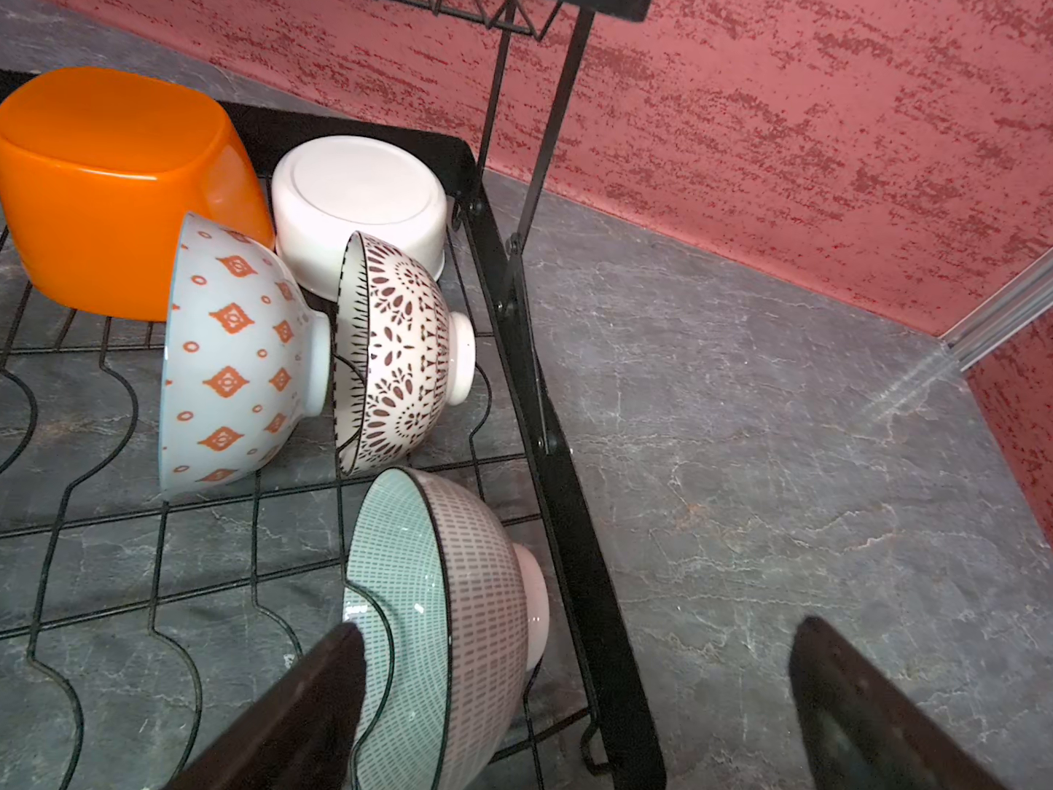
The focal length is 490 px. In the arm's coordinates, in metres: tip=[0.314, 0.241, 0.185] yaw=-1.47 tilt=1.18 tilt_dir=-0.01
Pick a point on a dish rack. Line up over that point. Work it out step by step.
Dish rack: at (68, 593)
Spot straight below the gripper: (498, 716)
Offset right in the image ≈ -0.177 m
Offset up in the image ≈ 0.048 m
Image right, in the arm's axes = (cos(yaw), sin(yaw)) = (cos(-1.47), sin(-1.47)) = (0.101, -0.995)
Image up, in the arm's axes = (-sin(yaw), cos(yaw)) = (0.995, 0.101)
Move = offset right × image right + offset up × image up = -0.177 × (0.101, -0.995) + 0.048 × (0.995, 0.101) = (0.030, 0.181) m
Goal = tip + move = (0.314, 0.241) + (0.030, 0.181) = (0.344, 0.422) m
Distance to move = √(0.030² + 0.181²) = 0.183 m
Lined up already (within 0.02 m)? 0.183 ≥ 0.02, so no
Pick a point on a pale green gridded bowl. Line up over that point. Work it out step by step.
Pale green gridded bowl: at (457, 587)
Spot straight below the gripper: (498, 716)
Offset right in the image ≈ -0.019 m
Offset up in the image ≈ 0.028 m
Image right, in the arm's axes = (cos(yaw), sin(yaw)) = (cos(-1.47), sin(-1.47)) = (0.101, -0.995)
Image up, in the arm's axes = (-sin(yaw), cos(yaw)) = (0.995, 0.101)
Move = offset right × image right + offset up × image up = -0.019 × (0.101, -0.995) + 0.028 × (0.995, 0.101) = (0.026, 0.022) m
Goal = tip + move = (0.314, 0.241) + (0.026, 0.022) = (0.340, 0.263) m
Distance to move = √(0.026² + 0.022²) = 0.034 m
Lined up already (within 0.02 m)? 0.034 ≥ 0.02, so no
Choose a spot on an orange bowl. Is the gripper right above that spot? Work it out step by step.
Orange bowl: at (116, 150)
Spot straight below the gripper: (498, 716)
Offset right in the image ≈ -0.198 m
Offset up in the image ≈ 0.199 m
Image right, in the arm's axes = (cos(yaw), sin(yaw)) = (cos(-1.47), sin(-1.47)) = (0.101, -0.995)
Image up, in the arm's axes = (-sin(yaw), cos(yaw)) = (0.995, 0.101)
Move = offset right × image right + offset up × image up = -0.198 × (0.101, -0.995) + 0.199 × (0.995, 0.101) = (0.178, 0.217) m
Goal = tip + move = (0.314, 0.241) + (0.178, 0.217) = (0.492, 0.458) m
Distance to move = √(0.178² + 0.217²) = 0.281 m
Lined up (within 0.02 m)? 0.281 ≥ 0.02, so no
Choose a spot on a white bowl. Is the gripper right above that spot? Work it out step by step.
White bowl: at (350, 184)
Spot straight below the gripper: (498, 716)
Offset right in the image ≈ -0.113 m
Offset up in the image ≈ 0.257 m
Image right, in the arm's axes = (cos(yaw), sin(yaw)) = (cos(-1.47), sin(-1.47)) = (0.101, -0.995)
Image up, in the arm's axes = (-sin(yaw), cos(yaw)) = (0.995, 0.101)
Move = offset right × image right + offset up × image up = -0.113 × (0.101, -0.995) + 0.257 × (0.995, 0.101) = (0.244, 0.138) m
Goal = tip + move = (0.314, 0.241) + (0.244, 0.138) = (0.558, 0.379) m
Distance to move = √(0.244² + 0.138²) = 0.280 m
Lined up (within 0.02 m)? 0.280 ≥ 0.02, so no
